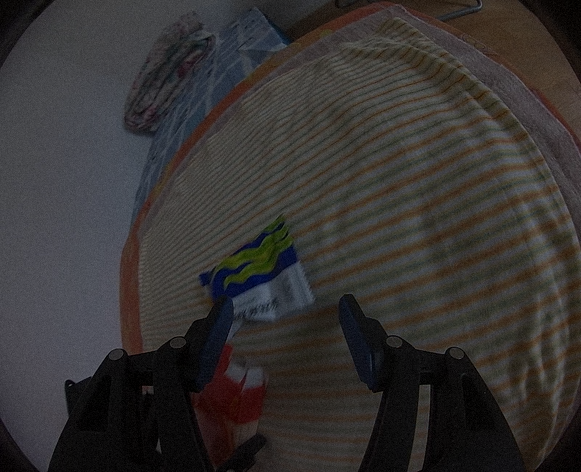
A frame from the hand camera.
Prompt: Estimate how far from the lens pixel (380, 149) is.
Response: 12.4 cm.

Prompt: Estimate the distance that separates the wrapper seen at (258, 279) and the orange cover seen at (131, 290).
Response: 58.5 cm.

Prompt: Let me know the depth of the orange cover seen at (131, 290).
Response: 52.8 cm.

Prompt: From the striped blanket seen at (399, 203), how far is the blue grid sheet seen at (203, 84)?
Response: 81.1 cm.

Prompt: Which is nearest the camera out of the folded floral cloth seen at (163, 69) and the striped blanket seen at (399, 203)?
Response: The striped blanket.

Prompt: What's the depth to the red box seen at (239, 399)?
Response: 13.1 cm.

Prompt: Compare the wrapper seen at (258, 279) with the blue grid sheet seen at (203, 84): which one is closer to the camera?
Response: The wrapper.

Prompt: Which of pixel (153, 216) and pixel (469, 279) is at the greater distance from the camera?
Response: Pixel (153, 216).

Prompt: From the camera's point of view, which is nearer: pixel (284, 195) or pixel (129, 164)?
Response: Pixel (284, 195).

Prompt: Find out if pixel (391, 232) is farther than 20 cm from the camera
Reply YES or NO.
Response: NO.

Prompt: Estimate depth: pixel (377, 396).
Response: 9.6 cm.

